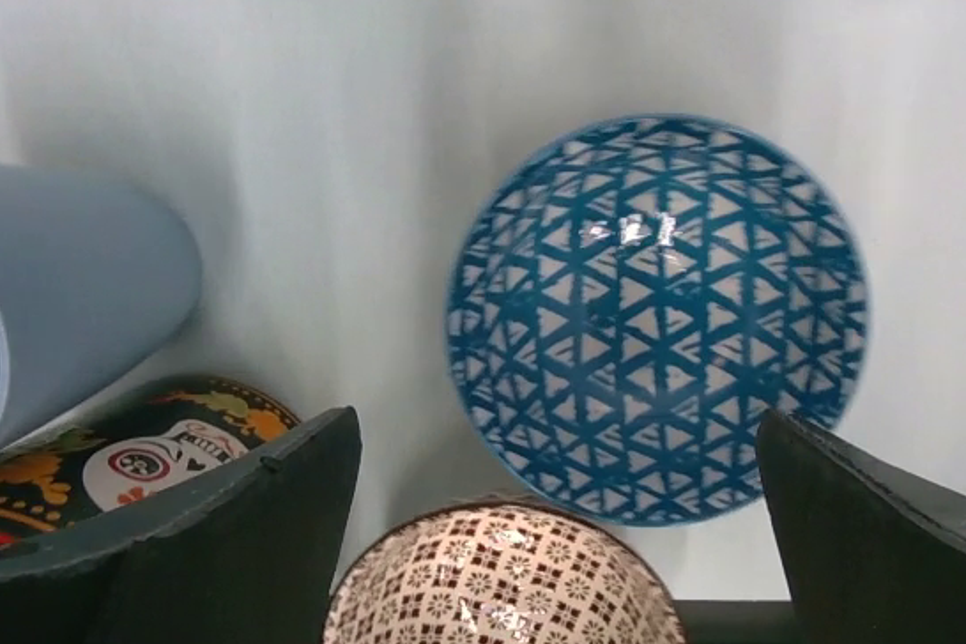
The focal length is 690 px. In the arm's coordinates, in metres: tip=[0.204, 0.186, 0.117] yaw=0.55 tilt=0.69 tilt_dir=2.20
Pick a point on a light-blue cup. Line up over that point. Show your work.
Light-blue cup: pixel (78, 299)
Going straight down, the gripper lands at: (578, 347)
Gap right in the image: about -0.126 m
Gap up in the image: about 0.026 m
Image right, in the arm's axes = (cos(yaw), sin(yaw)) = (cos(0.55), sin(0.55)) = (0.853, 0.523)
Image up, in the arm's axes = (-sin(yaw), cos(yaw)) = (-0.523, 0.853)
Move = gap right * image right + gap up * image up = -0.126 * (0.853, 0.523) + 0.026 * (-0.523, 0.853) = (-0.121, -0.044) m
Target = tip + move = (0.204, 0.186) + (-0.121, -0.044) = (0.083, 0.142) m
Length of the move = sqrt((-0.121)^2 + (-0.044)^2) = 0.129 m
Lined up already (within 0.02 m)? 0.129 >= 0.02, so no
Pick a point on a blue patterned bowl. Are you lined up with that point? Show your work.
Blue patterned bowl: pixel (660, 319)
Going straight down, the gripper lands at: (578, 347)
Gap right in the image: about 0.028 m
Gap up in the image: about 0.009 m
Image right, in the arm's axes = (cos(yaw), sin(yaw)) = (cos(0.55), sin(0.55)) = (0.853, 0.523)
Image up, in the arm's axes = (-sin(yaw), cos(yaw)) = (-0.523, 0.853)
Move = gap right * image right + gap up * image up = 0.028 * (0.853, 0.523) + 0.009 * (-0.523, 0.853) = (0.019, 0.022) m
Target = tip + move = (0.204, 0.186) + (0.019, 0.022) = (0.223, 0.208) m
Length of the move = sqrt(0.019^2 + 0.022^2) = 0.029 m
Lined up (within 0.02 m)? 0.029 >= 0.02, so no
